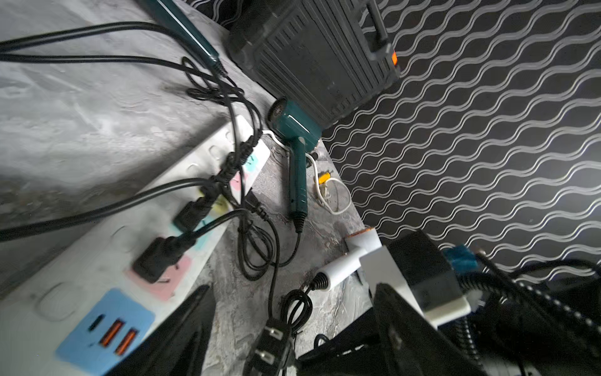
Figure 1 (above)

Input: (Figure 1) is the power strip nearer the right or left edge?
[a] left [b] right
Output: a
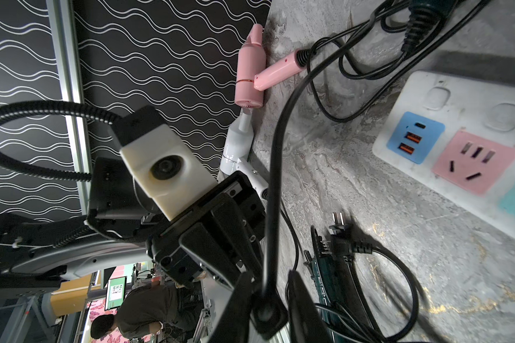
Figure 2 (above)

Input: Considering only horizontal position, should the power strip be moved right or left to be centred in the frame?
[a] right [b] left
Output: b
